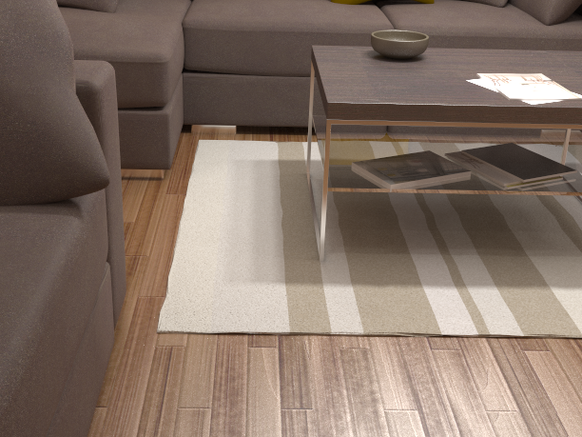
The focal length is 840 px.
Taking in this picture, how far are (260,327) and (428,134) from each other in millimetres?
1265

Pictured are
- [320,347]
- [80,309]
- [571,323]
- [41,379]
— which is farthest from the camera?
[571,323]

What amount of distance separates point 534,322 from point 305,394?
790 mm

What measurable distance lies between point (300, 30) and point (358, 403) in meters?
2.24

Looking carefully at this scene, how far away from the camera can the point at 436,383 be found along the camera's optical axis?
2225 millimetres

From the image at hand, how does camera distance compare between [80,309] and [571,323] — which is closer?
[80,309]

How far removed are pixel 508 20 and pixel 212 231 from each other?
1947mm

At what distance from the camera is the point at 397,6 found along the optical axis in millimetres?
4417

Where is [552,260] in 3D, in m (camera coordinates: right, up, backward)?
(0.90, -0.14, -2.92)

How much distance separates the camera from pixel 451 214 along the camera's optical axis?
10.7 ft

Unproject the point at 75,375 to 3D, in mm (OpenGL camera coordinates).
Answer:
(-447, -326, -1739)

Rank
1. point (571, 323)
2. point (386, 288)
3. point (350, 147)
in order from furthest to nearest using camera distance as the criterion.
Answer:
point (350, 147) > point (386, 288) > point (571, 323)

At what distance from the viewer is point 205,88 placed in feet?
13.2

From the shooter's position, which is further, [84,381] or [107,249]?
[107,249]

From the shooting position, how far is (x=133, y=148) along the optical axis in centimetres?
345

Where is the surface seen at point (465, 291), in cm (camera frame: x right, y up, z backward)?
(55, -23, -269)

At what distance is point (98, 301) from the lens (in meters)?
1.99

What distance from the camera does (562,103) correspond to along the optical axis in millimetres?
2711

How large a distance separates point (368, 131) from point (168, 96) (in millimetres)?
815

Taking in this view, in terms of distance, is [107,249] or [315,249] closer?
[107,249]

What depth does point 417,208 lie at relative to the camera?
332cm

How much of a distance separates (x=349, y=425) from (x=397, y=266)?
88 centimetres

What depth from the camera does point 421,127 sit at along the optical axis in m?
3.42
